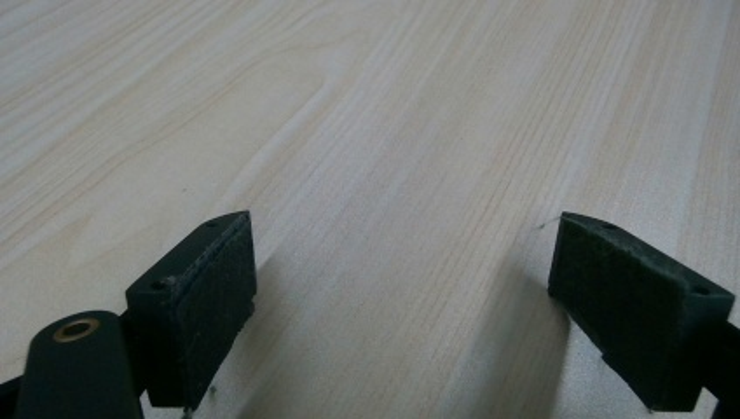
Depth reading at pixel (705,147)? 127 millimetres
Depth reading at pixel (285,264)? 106 millimetres
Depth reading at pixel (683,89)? 140 millimetres
